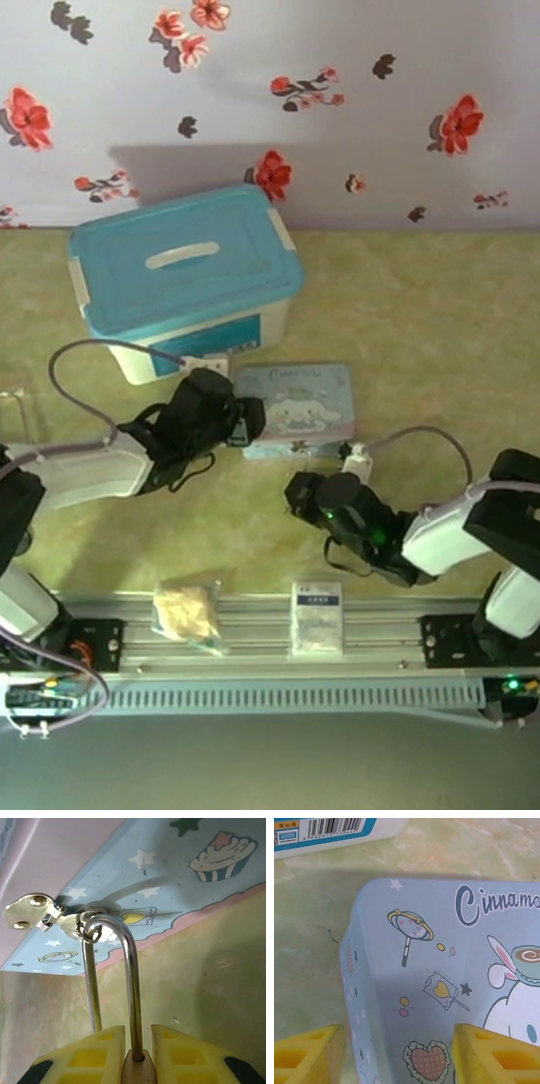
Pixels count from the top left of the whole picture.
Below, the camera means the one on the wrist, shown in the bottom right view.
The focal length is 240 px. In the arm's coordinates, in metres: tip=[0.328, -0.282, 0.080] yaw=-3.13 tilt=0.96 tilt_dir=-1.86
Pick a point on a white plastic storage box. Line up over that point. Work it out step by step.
White plastic storage box: at (294, 829)
Spot straight below the gripper: (398, 1021)
Offset right in the picture: about -0.058 m
Offset up in the picture: about 0.112 m
Picture right, in the arm's axes = (cos(yaw), sin(yaw)) = (cos(-3.13), sin(-3.13)) = (-1.000, -0.012)
Picture up, in the arm's axes = (-sin(yaw), cos(yaw)) = (0.012, -1.000)
Move = offset right * picture right + offset up * picture up = -0.058 * (-1.000, -0.012) + 0.112 * (0.012, -1.000) = (0.059, -0.111) m
New position = tip + move = (0.328, -0.282) + (0.059, -0.111) = (0.387, -0.393) m
Distance to move = sqrt(0.059^2 + (-0.111)^2) = 0.126 m
Already lined up (within 0.02 m)? 0.126 >= 0.02, so no
